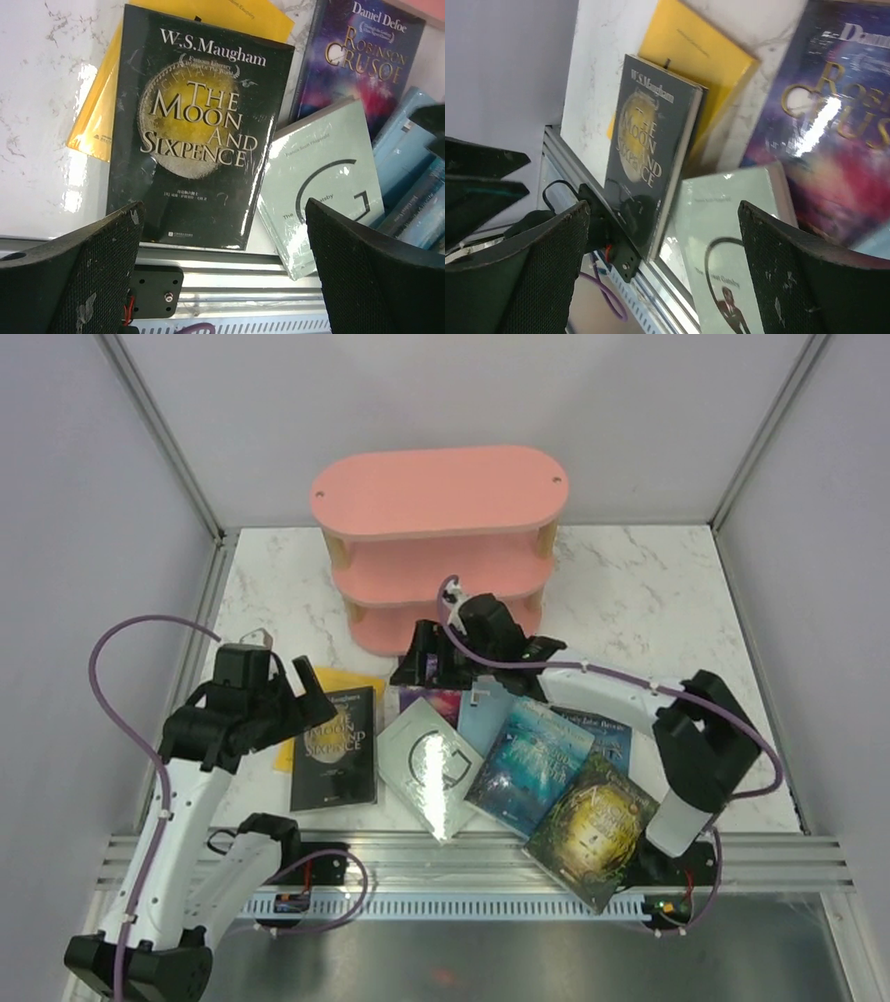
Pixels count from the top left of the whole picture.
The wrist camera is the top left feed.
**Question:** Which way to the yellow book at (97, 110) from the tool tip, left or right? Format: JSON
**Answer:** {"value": "left"}

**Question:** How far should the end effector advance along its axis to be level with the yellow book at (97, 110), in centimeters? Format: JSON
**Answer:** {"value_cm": 12.1}

